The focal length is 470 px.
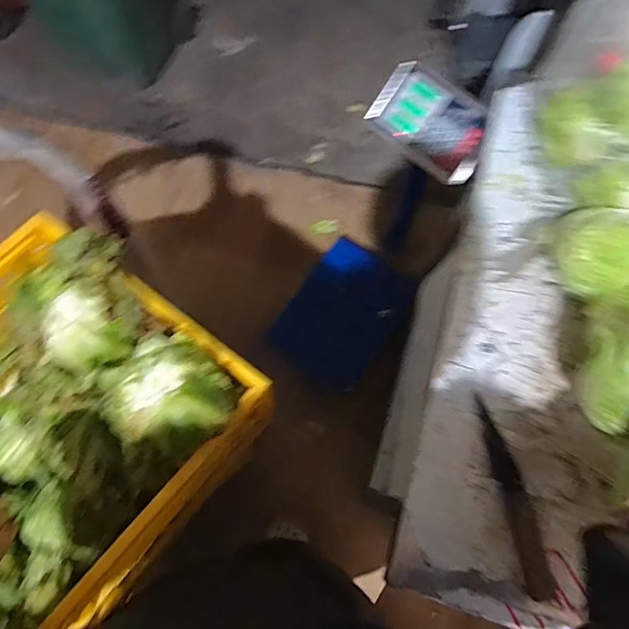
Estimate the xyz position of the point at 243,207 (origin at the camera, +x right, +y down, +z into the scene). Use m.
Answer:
(-0.219, -0.332, 1.461)

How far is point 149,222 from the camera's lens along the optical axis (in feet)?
4.687

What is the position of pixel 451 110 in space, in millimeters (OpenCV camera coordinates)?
(257, -381, 883)

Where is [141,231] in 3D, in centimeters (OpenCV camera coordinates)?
(-51.6, -24.9, 141.0)

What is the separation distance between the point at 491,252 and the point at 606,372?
242mm

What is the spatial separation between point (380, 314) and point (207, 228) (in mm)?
598

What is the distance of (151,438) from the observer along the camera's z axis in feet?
1.652

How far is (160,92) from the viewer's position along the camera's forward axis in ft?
6.604

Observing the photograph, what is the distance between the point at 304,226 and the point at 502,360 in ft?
3.048

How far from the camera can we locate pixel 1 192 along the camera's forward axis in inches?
60.01

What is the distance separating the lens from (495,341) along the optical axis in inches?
24.00

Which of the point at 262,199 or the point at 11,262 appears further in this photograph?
the point at 262,199

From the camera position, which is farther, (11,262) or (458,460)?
(11,262)

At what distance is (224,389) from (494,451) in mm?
328

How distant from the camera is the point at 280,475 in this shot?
3.830 ft

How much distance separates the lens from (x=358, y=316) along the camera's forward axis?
121.3cm

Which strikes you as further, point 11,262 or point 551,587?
point 11,262

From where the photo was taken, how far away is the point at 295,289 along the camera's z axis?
1.353m

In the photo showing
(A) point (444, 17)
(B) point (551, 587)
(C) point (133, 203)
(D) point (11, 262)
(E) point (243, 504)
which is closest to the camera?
(B) point (551, 587)

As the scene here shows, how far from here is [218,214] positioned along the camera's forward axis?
1456 millimetres

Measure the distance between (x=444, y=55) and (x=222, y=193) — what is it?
1313 mm

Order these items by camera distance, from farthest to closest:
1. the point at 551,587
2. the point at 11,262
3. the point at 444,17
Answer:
the point at 444,17 → the point at 11,262 → the point at 551,587

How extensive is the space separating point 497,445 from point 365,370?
633mm
